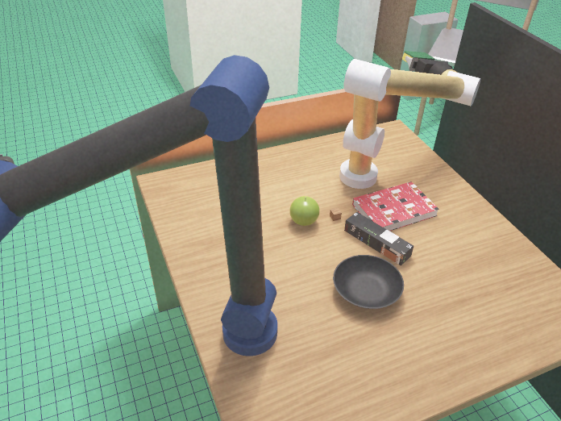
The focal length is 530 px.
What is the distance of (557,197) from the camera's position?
1.477m

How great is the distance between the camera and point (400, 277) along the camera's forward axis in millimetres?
1212

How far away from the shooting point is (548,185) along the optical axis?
1497 mm

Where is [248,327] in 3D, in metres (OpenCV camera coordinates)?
(-0.061, 0.227, 1.030)

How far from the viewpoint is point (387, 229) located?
136.6cm

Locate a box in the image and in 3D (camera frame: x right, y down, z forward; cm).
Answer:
(379, 238), at (24.2, 6.8, 129.6)

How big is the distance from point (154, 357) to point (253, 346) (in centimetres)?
88.1

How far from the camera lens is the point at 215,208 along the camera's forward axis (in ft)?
4.673

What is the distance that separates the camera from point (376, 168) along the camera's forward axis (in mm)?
1516

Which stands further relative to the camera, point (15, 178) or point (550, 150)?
point (550, 150)

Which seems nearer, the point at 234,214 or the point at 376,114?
the point at 234,214

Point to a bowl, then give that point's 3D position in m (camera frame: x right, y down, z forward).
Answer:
(368, 281), at (0.206, 0.166, 1.234)

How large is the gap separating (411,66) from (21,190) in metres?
1.272

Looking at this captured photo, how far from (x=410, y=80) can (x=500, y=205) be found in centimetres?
60.4

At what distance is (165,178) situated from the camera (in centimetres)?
151.6

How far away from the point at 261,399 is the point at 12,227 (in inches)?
21.18

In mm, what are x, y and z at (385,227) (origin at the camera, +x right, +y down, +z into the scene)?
(270, 45, 1358)

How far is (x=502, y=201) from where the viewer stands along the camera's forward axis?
5.536 ft

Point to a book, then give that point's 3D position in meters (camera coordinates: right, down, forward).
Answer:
(396,206), at (0.308, -0.010, 1.408)
